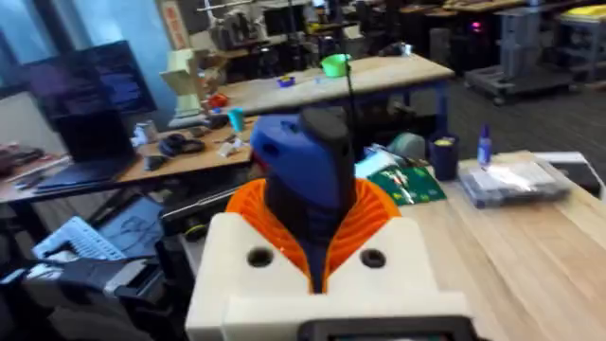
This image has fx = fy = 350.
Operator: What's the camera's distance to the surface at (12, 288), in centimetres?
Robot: 48.0 centimetres.
